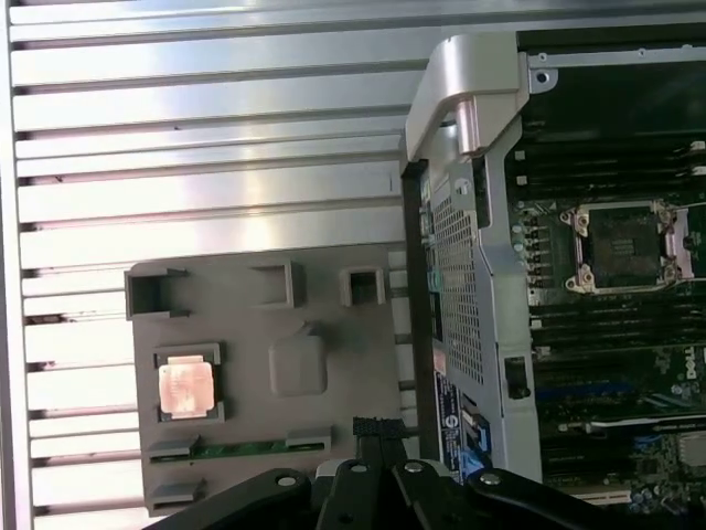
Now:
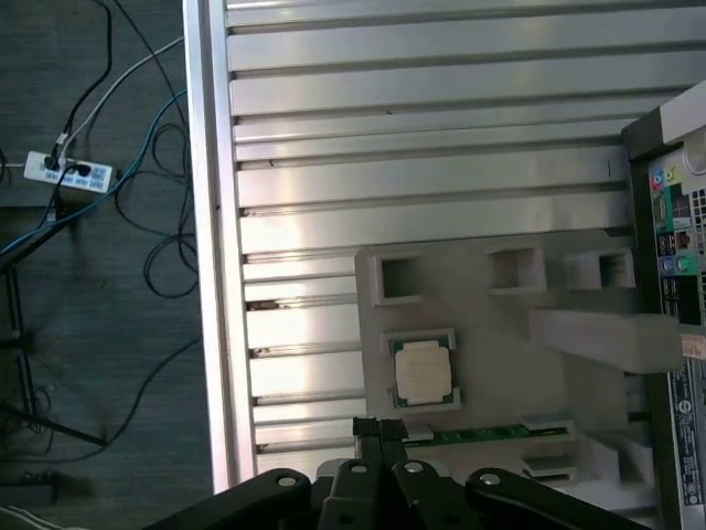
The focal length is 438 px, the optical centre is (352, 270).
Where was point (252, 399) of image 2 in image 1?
[29, 413]
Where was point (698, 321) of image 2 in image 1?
[441, 338]
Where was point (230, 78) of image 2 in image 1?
[13, 94]
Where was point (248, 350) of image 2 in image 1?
[27, 364]
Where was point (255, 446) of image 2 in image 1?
[32, 460]
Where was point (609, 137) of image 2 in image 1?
[390, 152]
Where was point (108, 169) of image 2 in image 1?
hidden
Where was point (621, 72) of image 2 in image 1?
[407, 88]
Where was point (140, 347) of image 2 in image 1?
hidden
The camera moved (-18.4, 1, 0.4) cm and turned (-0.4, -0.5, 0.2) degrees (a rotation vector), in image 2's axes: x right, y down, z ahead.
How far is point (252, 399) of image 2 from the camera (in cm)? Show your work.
Same point in image 1: (29, 413)
Lens distortion: small
Without the rotation = (29, 413) rotated by (0.4, 0.5, -0.2) degrees = (36, 410)
Parallax in x = 36 - 252 = -216 px
Pixels from centre = 36 - 352 = -316 px
Depth = (focal length * move right - pixels from centre * move ahead) / parallax = (438 * (-18.4) - (-316) * 0.4) / (-216) = (-8059.2 - (-126.4)) / (-216) = -7932.8 / (-216) = 36.7 cm
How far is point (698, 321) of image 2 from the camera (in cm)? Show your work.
Same point in image 1: (441, 338)
Lens distortion: small
Without the rotation = (441, 338) rotated by (0.4, 0.5, -0.2) degrees = (445, 335)
Parallax in x = 445 - 698 = -253 px
Pixels from centre = 445 - 352 = 93 px
Depth = (focal length * move right - pixels from centre * move ahead) / parallax = (438 * (-18.4) - 93 * 0.4) / (-253) = (-8059.2 - 37.2) / (-253) = -8096.4 / (-253) = 32.0 cm
